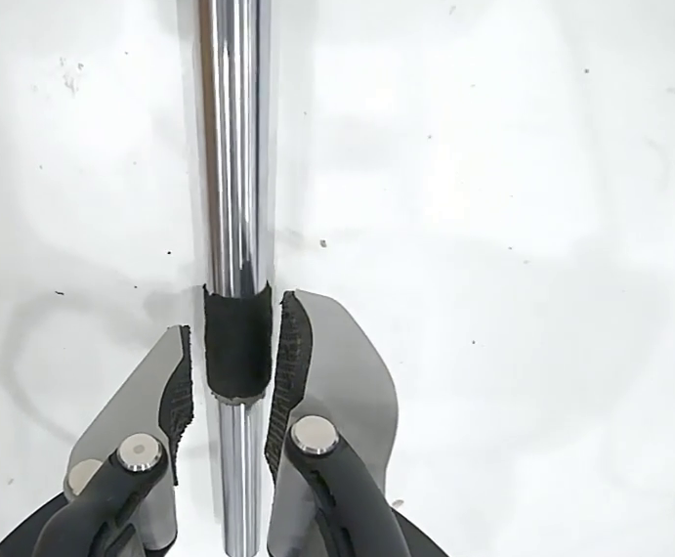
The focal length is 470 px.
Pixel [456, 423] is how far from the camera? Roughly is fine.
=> Estimated at 18 centimetres.
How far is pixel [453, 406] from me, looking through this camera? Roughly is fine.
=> Looks like 17 centimetres.
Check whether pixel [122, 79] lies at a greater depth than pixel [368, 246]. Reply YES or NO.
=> NO
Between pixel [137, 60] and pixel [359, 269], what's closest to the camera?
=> Pixel [137, 60] is closer.
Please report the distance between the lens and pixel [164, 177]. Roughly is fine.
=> The depth is 12 centimetres.
